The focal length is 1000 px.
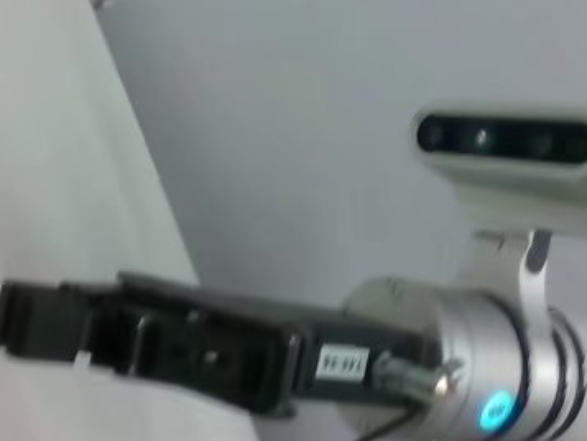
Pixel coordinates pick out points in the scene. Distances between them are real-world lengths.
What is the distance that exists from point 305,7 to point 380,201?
0.135 m

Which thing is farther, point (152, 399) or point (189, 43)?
point (189, 43)

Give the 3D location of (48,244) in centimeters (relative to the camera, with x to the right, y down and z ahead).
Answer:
(-11.8, 1.2, 47.8)

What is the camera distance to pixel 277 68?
2.109 ft

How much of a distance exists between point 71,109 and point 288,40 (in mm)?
158

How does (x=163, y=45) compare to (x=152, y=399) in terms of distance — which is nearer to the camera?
(x=152, y=399)

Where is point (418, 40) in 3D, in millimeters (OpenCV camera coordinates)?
(77, -112, 624)

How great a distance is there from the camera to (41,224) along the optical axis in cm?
47.8

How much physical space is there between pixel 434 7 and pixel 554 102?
9.2 cm

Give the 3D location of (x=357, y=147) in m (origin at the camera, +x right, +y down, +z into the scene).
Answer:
(0.041, -0.047, 0.649)

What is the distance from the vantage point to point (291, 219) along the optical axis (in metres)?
0.670

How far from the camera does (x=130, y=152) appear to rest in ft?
2.004

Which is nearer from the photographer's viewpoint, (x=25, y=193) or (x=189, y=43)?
(x=25, y=193)

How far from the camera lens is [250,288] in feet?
2.260

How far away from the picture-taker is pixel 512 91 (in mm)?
623

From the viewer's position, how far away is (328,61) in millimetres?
637

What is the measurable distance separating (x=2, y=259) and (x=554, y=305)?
1.219ft

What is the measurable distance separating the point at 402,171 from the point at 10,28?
0.876ft

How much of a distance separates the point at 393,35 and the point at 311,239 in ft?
0.477

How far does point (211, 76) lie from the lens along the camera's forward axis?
65.1cm

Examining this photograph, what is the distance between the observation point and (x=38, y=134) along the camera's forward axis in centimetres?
50.2
